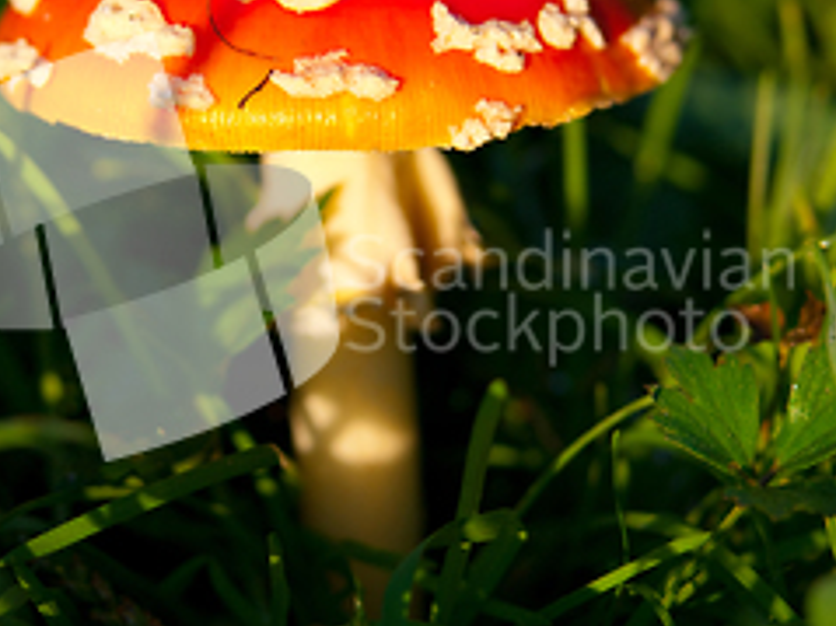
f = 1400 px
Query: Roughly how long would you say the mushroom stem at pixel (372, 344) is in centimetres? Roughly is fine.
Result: 7
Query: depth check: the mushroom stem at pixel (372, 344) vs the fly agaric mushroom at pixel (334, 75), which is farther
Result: mushroom stem
